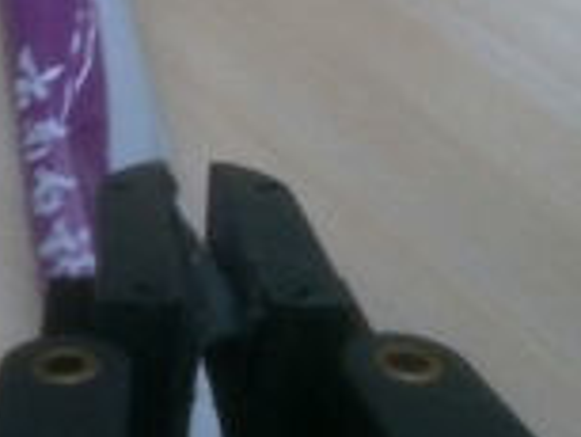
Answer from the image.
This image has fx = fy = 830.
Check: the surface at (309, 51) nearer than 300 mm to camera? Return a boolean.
true
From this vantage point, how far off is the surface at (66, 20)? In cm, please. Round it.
~16 cm
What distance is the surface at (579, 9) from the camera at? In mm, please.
~230 mm
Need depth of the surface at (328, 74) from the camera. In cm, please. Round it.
~21 cm
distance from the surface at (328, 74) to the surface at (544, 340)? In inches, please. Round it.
~3 in
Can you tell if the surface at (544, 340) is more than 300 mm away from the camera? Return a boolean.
false
